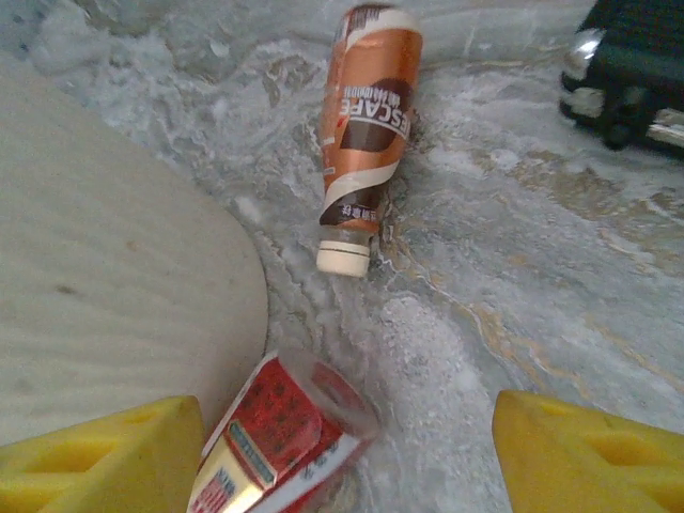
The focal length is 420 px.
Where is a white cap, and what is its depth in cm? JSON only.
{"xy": [345, 259], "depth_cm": 24.7}
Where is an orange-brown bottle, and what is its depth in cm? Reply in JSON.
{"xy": [371, 84], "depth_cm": 24.4}
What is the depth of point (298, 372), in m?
0.207
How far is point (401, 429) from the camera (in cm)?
23.7
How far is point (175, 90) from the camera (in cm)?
40.1
